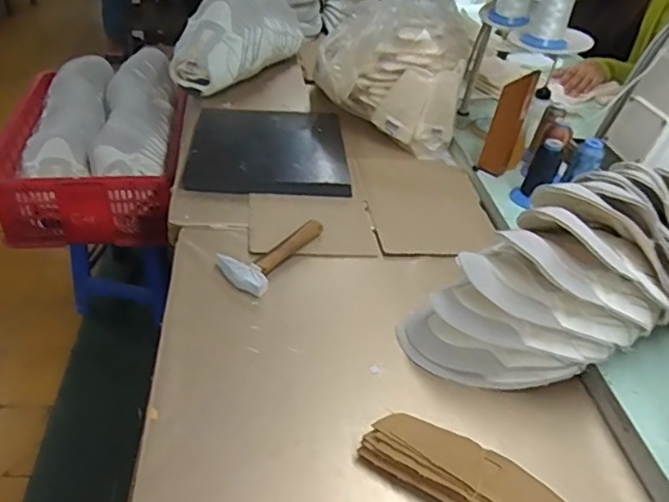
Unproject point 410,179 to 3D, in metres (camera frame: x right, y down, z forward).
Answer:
(0.135, -0.132, 1.053)

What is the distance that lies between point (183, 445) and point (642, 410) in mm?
511

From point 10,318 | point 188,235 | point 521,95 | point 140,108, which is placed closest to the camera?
point 188,235

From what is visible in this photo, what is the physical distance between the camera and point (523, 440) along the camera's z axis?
0.65 metres

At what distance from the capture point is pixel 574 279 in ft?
2.09

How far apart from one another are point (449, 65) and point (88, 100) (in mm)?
919

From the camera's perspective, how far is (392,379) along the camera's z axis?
68.9cm

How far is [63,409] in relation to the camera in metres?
1.38

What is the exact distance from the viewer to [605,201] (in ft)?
2.18

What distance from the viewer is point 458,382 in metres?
0.69

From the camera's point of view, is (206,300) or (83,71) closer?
(206,300)

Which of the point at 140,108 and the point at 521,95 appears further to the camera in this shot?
the point at 140,108

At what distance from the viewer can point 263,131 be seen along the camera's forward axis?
1099mm

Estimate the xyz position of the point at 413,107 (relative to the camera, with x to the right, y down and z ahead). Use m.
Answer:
(0.147, -0.278, 1.105)

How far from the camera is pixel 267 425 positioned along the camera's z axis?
61.4 centimetres

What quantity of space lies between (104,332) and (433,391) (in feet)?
3.86

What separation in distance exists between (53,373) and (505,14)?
143.9cm

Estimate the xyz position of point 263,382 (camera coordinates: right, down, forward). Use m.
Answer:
(-0.087, 0.156, 0.657)

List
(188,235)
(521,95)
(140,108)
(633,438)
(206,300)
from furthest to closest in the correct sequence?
(140,108) → (521,95) → (188,235) → (206,300) → (633,438)

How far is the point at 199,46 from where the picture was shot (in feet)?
4.06

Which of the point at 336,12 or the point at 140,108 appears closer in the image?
the point at 140,108

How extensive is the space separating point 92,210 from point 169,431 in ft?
2.47

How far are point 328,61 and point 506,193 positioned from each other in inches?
18.74
